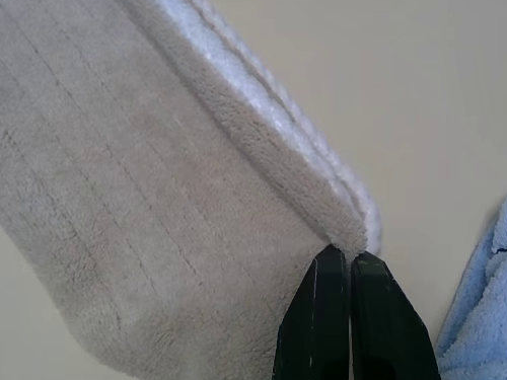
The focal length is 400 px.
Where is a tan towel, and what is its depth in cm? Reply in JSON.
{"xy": [167, 192], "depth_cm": 15.1}
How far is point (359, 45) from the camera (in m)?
0.225
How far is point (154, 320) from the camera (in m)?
0.134
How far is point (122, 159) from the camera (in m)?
0.150
